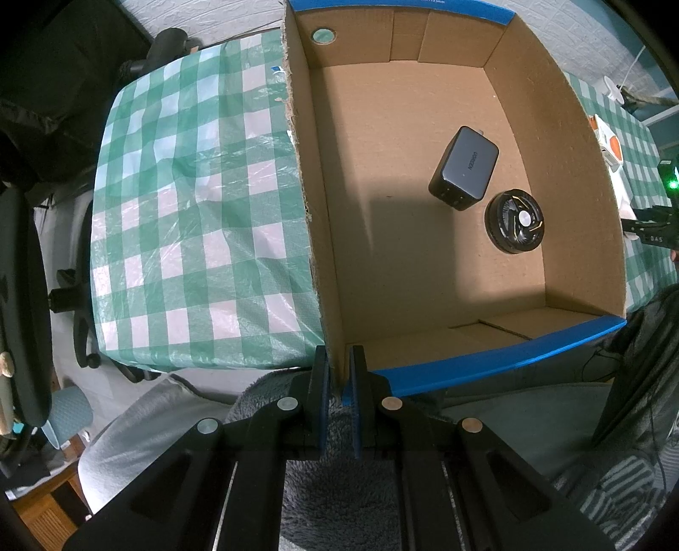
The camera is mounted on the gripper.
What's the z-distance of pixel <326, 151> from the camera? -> 0.216m
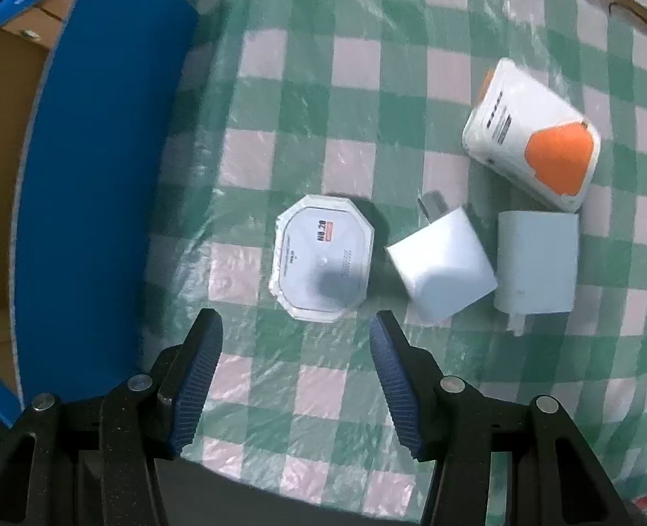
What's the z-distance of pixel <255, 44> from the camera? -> 0.180m
